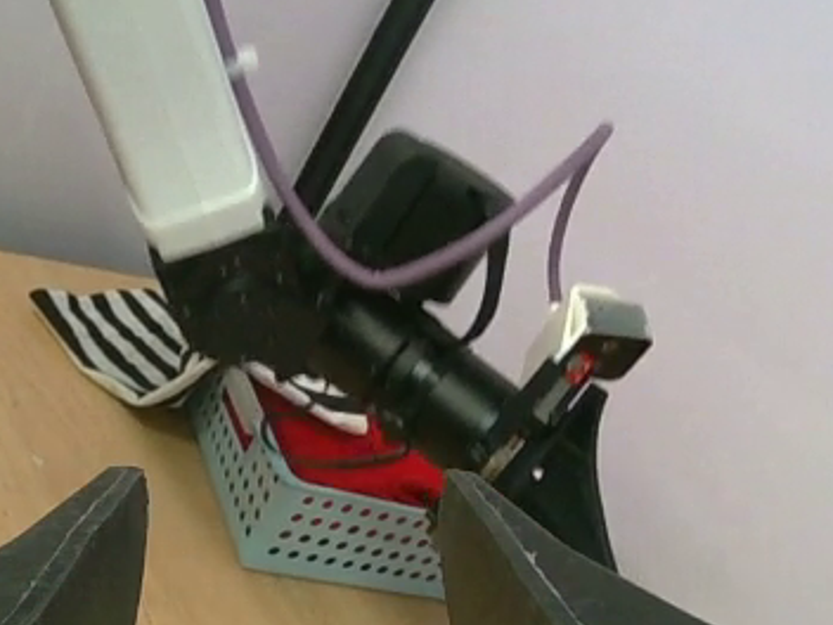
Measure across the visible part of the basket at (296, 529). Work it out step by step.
Actual span ≈ 19.8 cm
Edge pixels: (197, 434), (406, 593)
Span in pixels = √((406 - 197)² + (593 - 434)²) = 263 px
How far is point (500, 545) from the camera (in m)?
0.11
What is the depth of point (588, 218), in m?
0.83
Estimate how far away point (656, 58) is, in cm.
79.7
